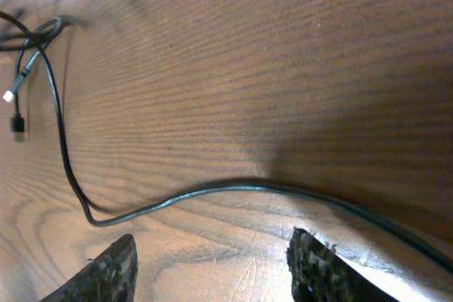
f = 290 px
[INFO] forward distance from fingertips along the gripper's pointing direction to the black plug: 27 centimeters
[INFO] the black plug lateral position vs fingertips: left by 24 centimeters
